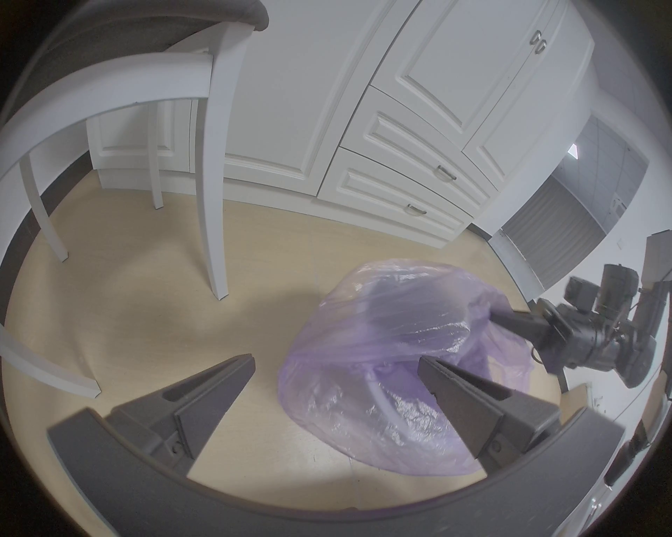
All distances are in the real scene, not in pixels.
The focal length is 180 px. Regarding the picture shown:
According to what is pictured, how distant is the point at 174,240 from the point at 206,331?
262mm

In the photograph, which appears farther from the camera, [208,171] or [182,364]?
[182,364]

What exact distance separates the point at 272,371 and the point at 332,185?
1.740 feet

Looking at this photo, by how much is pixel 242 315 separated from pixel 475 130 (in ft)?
2.863

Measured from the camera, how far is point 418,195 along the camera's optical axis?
625 mm

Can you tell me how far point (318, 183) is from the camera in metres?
0.531

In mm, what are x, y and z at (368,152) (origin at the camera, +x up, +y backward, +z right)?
(343, -471, 98)

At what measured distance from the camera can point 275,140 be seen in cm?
40.2

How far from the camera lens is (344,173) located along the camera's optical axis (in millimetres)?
519

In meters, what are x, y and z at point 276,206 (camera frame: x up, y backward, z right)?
(0.217, -0.585, -0.200)

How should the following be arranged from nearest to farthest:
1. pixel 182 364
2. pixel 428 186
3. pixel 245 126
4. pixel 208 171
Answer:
1. pixel 208 171
2. pixel 182 364
3. pixel 245 126
4. pixel 428 186

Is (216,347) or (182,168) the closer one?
(216,347)

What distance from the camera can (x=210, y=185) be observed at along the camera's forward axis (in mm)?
164

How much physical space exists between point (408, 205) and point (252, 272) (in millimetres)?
600

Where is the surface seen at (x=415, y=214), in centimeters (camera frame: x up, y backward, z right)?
(22.9, -70.4, 33.4)

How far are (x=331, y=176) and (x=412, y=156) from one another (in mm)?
268

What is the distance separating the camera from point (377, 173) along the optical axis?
531 mm

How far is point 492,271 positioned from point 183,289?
1.973 metres

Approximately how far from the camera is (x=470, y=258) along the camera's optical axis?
1.176 meters

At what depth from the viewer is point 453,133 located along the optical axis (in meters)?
0.431

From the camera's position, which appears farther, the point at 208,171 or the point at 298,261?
the point at 298,261

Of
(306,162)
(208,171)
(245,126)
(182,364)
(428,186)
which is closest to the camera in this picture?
(208,171)

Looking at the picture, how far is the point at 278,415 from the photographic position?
0.839 ft
